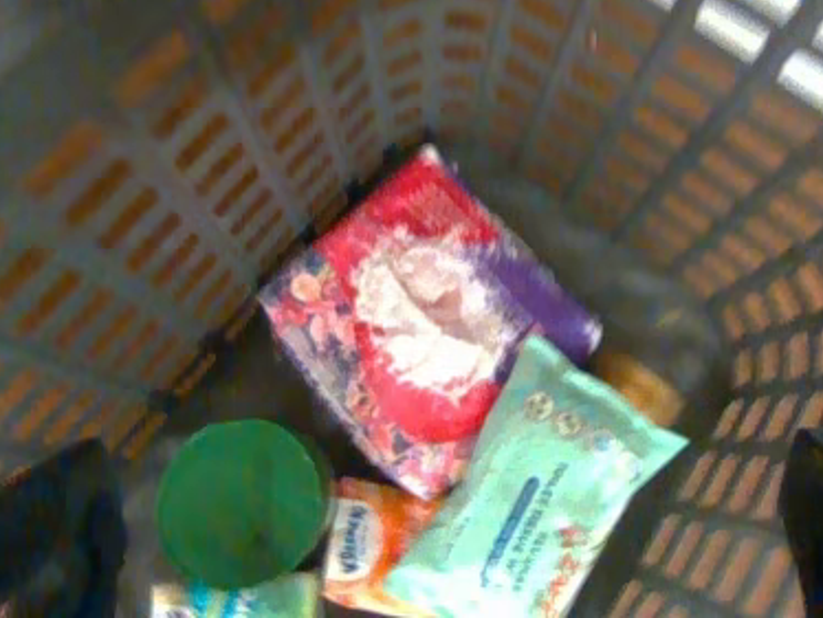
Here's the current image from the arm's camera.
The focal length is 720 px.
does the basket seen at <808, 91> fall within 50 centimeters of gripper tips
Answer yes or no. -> Yes.
